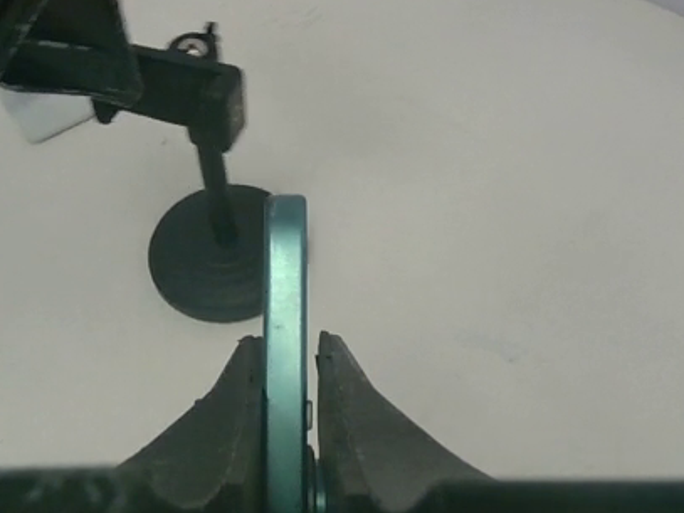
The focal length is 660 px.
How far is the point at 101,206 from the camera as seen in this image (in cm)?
49.3

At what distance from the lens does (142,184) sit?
505mm

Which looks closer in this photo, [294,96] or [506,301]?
[506,301]

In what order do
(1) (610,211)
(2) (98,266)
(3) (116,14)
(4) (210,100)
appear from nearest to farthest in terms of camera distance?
1. (3) (116,14)
2. (4) (210,100)
3. (2) (98,266)
4. (1) (610,211)

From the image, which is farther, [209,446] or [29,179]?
[29,179]

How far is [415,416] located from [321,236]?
0.148m

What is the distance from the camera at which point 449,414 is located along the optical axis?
15.85 inches

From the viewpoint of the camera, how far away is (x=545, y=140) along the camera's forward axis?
535 mm

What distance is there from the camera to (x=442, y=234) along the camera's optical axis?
48.0 cm

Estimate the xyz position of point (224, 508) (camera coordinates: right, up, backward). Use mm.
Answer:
(-11, -24, -60)

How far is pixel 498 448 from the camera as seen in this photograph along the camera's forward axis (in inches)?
15.38

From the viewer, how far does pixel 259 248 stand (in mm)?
444

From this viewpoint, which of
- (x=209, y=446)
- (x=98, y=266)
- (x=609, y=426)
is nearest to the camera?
(x=209, y=446)

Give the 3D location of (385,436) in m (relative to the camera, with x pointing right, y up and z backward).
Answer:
(0.006, -0.024, -0.089)

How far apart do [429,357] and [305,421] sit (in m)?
0.321

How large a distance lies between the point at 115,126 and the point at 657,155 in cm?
43.7

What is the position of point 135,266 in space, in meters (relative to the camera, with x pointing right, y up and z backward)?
(-0.148, -0.007, -0.462)

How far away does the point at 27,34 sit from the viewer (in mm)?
250

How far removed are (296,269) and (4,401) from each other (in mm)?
363

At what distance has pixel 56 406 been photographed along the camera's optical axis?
1.316 ft

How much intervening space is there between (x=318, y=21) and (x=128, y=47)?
37.3cm

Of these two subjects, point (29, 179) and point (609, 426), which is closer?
point (609, 426)

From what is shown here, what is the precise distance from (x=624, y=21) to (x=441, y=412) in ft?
1.414
